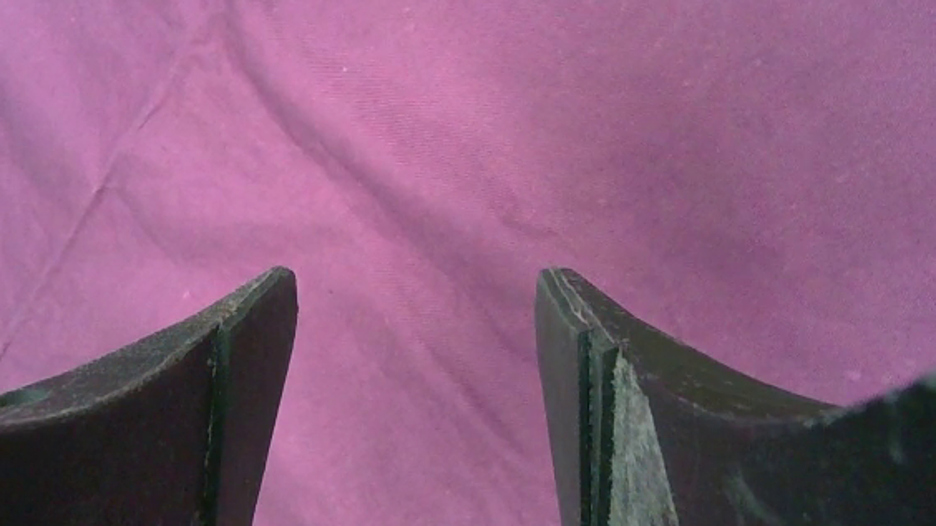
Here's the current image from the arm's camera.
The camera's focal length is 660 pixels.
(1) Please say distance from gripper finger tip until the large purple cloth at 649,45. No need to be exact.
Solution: 13 cm.
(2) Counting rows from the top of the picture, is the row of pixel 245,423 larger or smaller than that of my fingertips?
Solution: Larger.
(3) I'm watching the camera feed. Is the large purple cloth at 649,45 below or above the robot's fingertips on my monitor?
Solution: Above.
